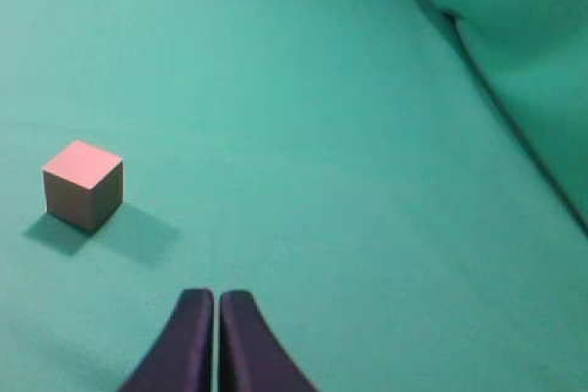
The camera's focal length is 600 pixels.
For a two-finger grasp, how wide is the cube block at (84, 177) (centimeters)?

4.6 cm

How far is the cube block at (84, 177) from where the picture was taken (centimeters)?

29.7 cm

